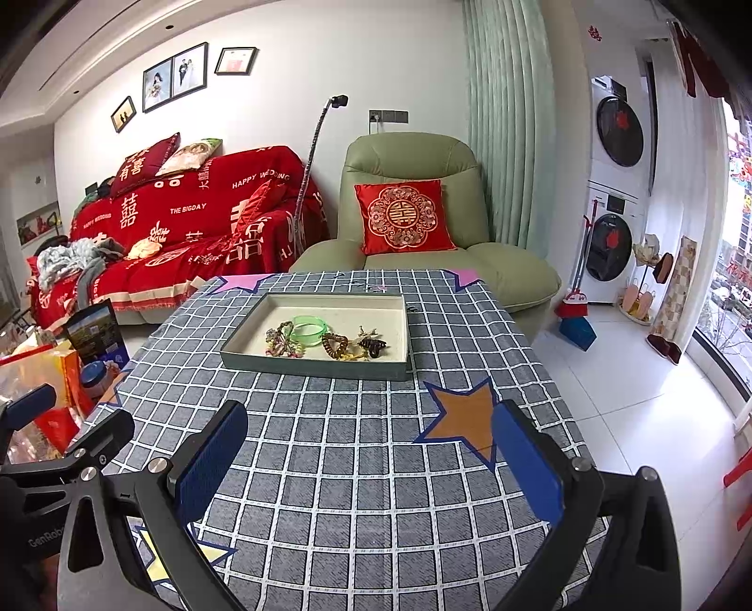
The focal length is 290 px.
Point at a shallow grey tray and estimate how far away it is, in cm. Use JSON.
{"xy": [343, 310], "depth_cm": 57.5}
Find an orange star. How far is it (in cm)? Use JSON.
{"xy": [463, 421], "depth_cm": 33.6}
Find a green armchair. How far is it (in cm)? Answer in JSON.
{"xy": [520, 281], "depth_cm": 88.4}
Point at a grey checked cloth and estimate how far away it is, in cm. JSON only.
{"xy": [332, 512], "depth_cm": 24.0}
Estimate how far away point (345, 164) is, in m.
1.380
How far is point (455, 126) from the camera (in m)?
1.564
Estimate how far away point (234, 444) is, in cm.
9.4
